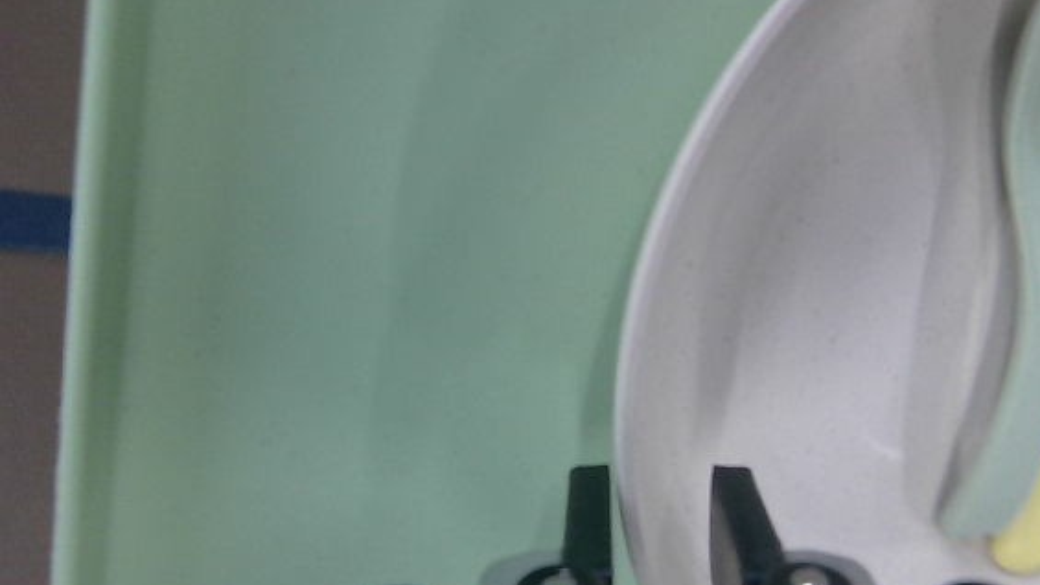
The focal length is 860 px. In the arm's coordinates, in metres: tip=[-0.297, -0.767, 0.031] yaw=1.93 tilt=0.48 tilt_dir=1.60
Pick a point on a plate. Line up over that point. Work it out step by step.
Plate: at (816, 337)
Spot straight below the gripper: (666, 524)
Error right in the image ≈ 0.046 m
Error up in the image ≈ 0.022 m
Image right, in the arm's axes = (cos(yaw), sin(yaw)) = (cos(1.93), sin(1.93)) = (-0.352, 0.936)
Image up, in the arm's axes = (-sin(yaw), cos(yaw)) = (-0.936, -0.352)
Move = error right × image right + error up × image up = 0.046 × (-0.352, 0.936) + 0.022 × (-0.936, -0.352) = (-0.037, 0.035) m
Goal = tip + move = (-0.297, -0.767) + (-0.037, 0.035) = (-0.334, -0.732) m
Length of the move = √((-0.037)² + 0.035²) = 0.051 m
Already lined up (within 0.02 m)? 0.051 ≥ 0.02, so no
